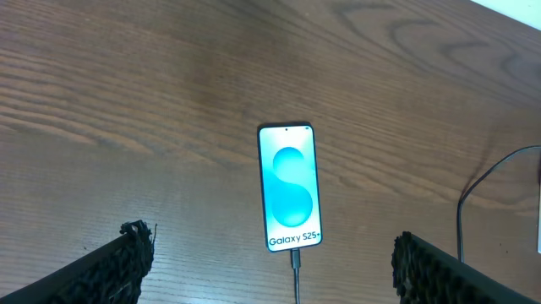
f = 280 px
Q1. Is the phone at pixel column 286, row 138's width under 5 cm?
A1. Nope.

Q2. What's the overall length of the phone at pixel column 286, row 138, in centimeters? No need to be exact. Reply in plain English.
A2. It measures roughly 16 cm.

